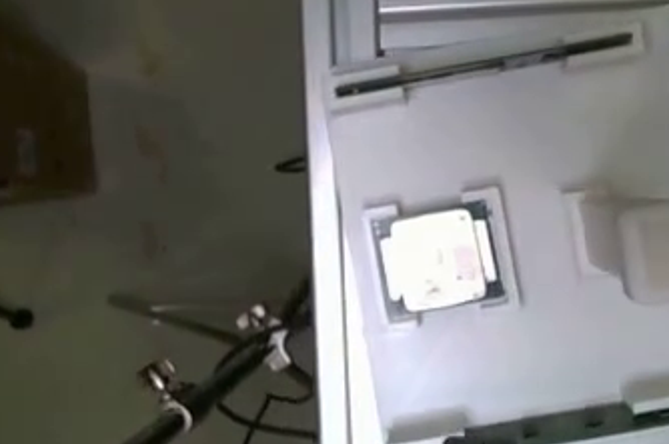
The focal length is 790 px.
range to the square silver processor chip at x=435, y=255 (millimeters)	359
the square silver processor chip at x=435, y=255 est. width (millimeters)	51
